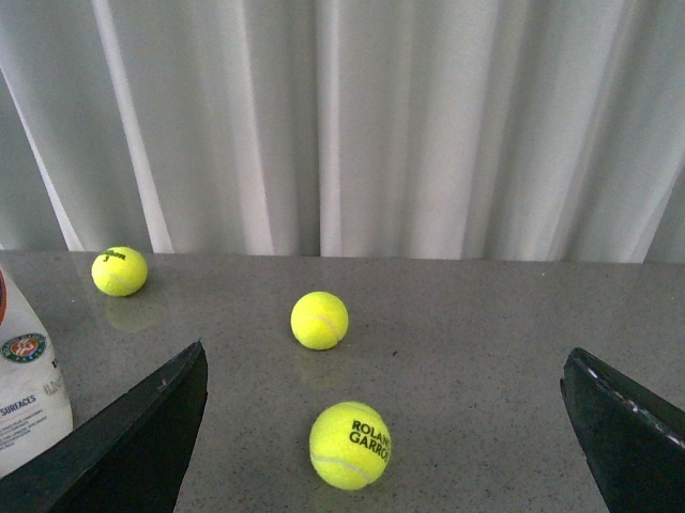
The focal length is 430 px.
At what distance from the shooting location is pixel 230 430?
408mm

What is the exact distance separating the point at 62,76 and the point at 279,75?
30.3cm

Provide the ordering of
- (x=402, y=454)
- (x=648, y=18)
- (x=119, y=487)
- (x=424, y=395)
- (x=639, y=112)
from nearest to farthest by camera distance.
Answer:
(x=119, y=487), (x=402, y=454), (x=424, y=395), (x=648, y=18), (x=639, y=112)

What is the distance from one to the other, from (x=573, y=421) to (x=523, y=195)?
0.641 meters

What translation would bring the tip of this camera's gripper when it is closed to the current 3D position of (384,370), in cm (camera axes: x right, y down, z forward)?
(3.9, 10.0, 37.9)

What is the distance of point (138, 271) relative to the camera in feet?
1.922

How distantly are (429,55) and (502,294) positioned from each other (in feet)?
1.142

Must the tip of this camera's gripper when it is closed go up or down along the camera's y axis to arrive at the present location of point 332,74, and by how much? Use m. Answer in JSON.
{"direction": "up", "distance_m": 0.266}

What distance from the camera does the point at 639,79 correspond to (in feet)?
1.920

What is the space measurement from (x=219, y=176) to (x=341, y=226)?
0.208 meters

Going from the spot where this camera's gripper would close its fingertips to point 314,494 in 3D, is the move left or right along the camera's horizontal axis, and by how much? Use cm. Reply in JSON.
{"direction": "left", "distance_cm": 3.2}

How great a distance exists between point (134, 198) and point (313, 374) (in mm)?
442

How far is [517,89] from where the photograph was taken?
60.4 cm

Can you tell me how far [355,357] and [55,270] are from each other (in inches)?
19.72

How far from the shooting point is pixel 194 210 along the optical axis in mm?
693

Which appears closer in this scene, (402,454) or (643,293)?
(402,454)

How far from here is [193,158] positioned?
651 mm

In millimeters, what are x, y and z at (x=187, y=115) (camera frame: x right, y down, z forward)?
(-224, -211, 613)

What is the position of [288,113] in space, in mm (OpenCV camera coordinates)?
(-78, -212, 608)

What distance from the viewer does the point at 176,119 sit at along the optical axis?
609 millimetres

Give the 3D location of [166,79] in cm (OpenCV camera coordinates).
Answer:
(-24.0, -24.8, 57.6)

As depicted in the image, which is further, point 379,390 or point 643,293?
point 643,293

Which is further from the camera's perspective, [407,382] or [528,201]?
[528,201]

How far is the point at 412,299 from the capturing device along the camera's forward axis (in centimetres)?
60.3

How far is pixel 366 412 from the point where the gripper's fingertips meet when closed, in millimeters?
279

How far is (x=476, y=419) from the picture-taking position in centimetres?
42.3

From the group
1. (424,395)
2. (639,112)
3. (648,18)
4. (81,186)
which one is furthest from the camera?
(81,186)
